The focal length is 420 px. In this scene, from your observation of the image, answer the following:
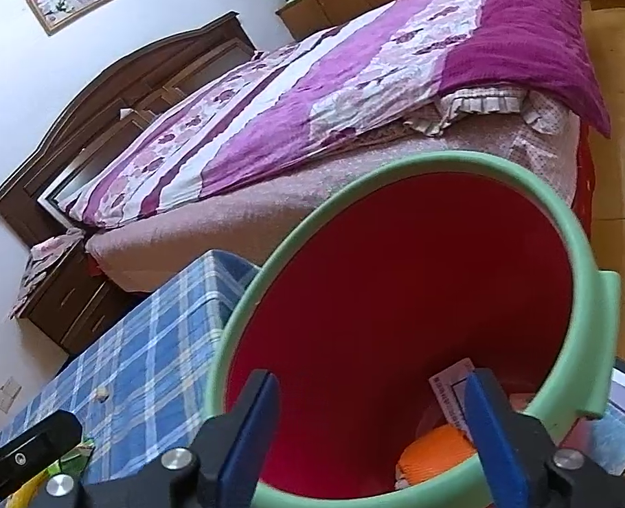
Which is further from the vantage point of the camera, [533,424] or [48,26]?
[48,26]

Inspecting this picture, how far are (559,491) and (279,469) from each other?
205 millimetres

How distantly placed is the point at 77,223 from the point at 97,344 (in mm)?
1597

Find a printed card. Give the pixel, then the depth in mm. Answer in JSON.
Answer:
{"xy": [453, 384], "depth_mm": 394}

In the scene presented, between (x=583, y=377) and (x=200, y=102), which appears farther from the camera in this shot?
(x=200, y=102)

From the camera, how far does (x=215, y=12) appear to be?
8.839 ft

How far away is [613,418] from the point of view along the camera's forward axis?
0.289 metres

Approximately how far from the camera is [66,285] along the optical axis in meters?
1.650

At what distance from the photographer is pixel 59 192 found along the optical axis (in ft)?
6.087

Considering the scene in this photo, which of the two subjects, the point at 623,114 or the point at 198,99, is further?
the point at 198,99

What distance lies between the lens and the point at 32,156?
178.9cm

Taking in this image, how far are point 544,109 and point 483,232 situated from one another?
0.312m

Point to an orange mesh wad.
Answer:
(437, 453)

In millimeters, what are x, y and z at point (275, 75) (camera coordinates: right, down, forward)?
(-181, -791, 1762)

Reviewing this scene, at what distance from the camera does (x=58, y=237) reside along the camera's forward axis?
1.740m

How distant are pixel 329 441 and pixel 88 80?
8.101 ft

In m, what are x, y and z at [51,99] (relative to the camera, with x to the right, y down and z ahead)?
(-1.470, -0.852, 1.894)

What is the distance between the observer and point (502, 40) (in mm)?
513

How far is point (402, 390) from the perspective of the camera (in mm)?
406
